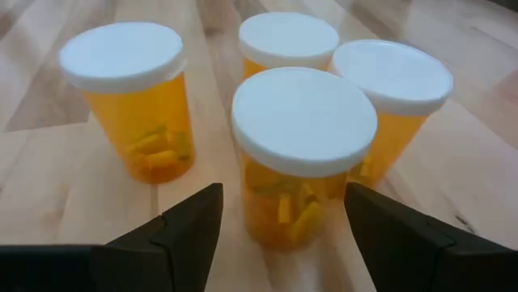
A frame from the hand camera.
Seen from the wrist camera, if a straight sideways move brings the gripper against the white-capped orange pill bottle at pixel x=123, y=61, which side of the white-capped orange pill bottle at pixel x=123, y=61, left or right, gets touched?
Right
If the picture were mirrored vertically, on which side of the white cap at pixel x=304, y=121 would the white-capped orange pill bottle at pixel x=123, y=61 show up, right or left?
Left
